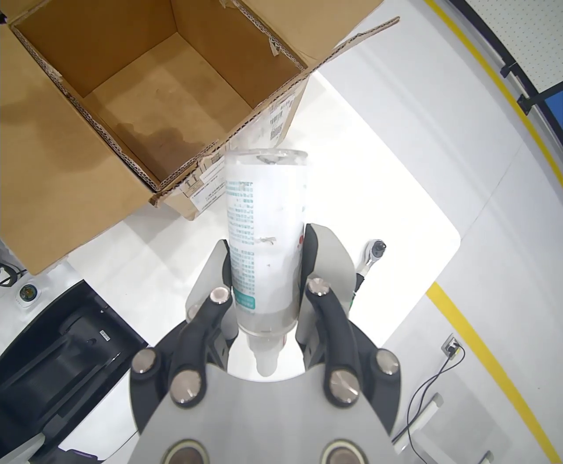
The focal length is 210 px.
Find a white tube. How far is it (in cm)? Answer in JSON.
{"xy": [266, 186], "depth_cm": 8.2}
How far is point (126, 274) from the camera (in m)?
0.35
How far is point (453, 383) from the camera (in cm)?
111.3
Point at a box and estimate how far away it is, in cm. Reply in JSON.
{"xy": [126, 102], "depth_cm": 35.8}
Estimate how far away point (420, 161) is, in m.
1.18
